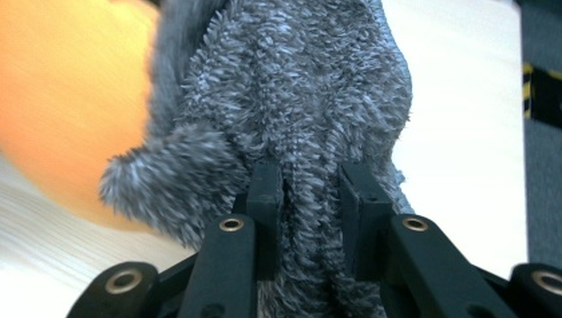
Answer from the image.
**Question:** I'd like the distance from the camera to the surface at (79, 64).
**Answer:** Somewhere near 4.4 inches.

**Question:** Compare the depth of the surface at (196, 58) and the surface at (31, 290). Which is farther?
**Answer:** The surface at (31, 290) is more distant.

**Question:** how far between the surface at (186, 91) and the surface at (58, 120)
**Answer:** That's roughly 2.2 inches.

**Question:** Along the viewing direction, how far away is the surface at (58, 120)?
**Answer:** Around 4.4 inches.

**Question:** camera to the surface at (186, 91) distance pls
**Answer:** 4.0 inches.

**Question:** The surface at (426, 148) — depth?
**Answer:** That's 9.3 inches.

